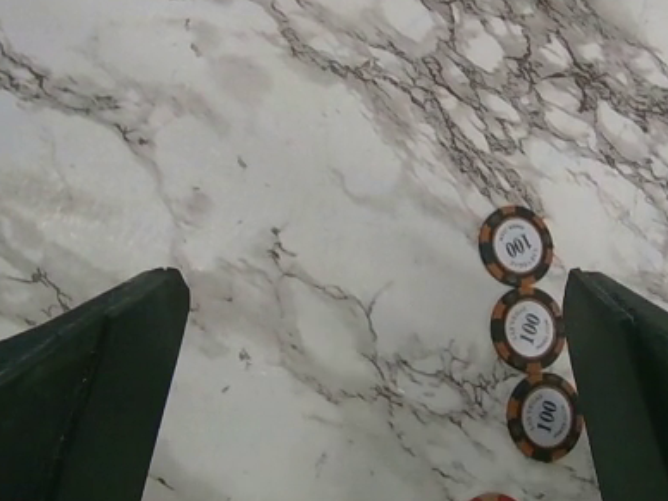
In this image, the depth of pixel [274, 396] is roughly 11.2 inches.
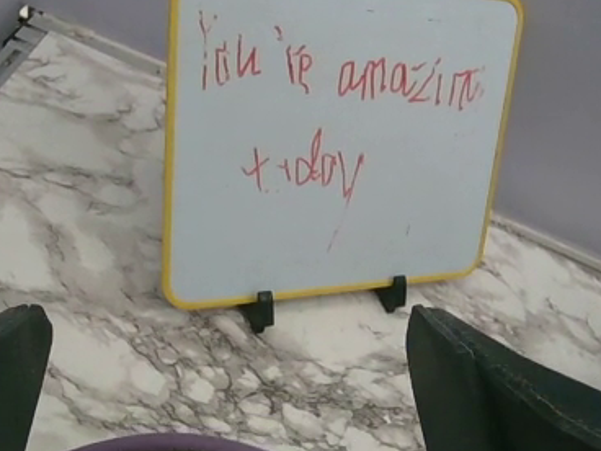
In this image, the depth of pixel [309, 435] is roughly 21.1 inches.
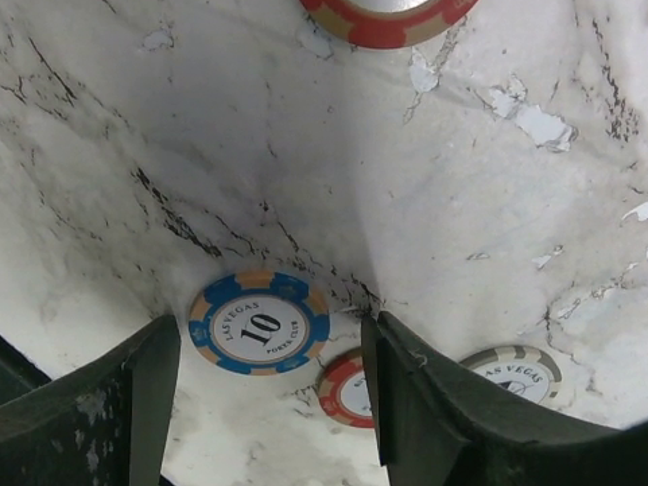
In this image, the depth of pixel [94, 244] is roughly 5.1 inches.
